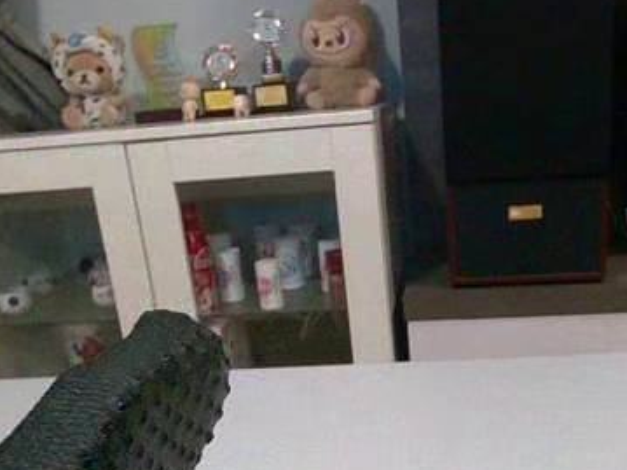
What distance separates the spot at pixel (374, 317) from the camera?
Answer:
101.0 centimetres
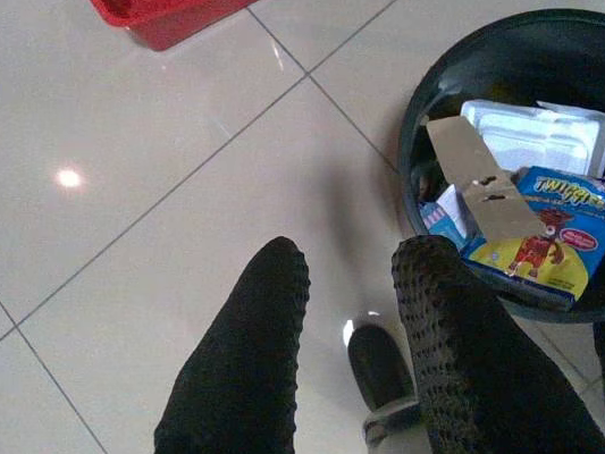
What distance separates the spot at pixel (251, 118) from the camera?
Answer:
67.2 centimetres
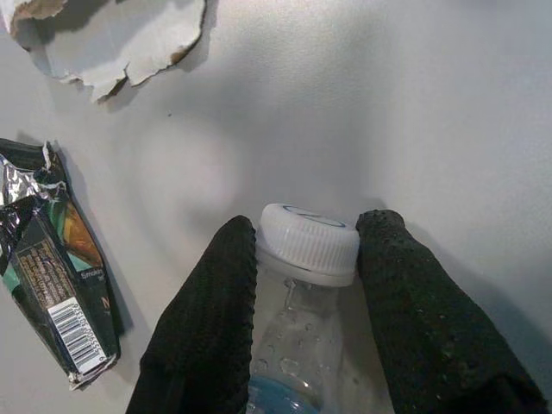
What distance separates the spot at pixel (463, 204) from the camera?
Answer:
9.4 centimetres
